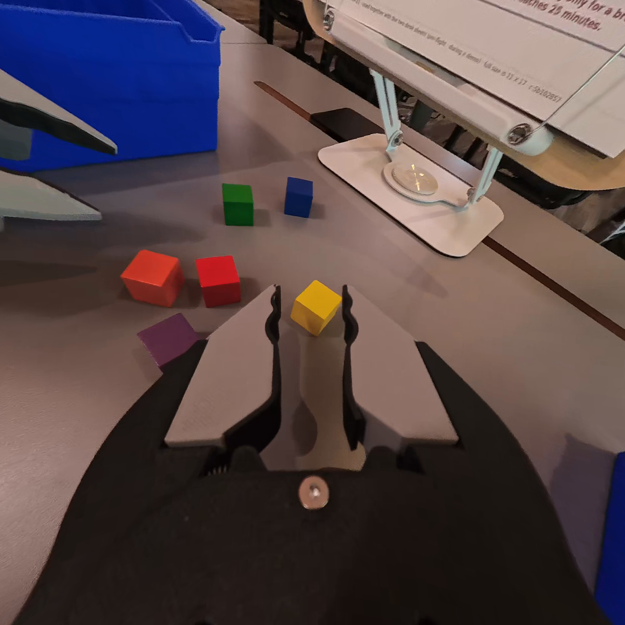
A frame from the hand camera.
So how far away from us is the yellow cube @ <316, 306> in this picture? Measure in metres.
It's roughly 0.181 metres from the lens.
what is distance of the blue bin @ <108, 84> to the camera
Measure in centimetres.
Depth: 20.4 centimetres.
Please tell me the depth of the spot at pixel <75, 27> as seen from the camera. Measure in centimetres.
Close to 17.3 centimetres.
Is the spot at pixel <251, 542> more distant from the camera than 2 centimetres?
yes
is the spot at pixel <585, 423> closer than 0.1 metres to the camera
no
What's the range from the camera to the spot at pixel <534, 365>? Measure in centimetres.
I'd say 22.5 centimetres.
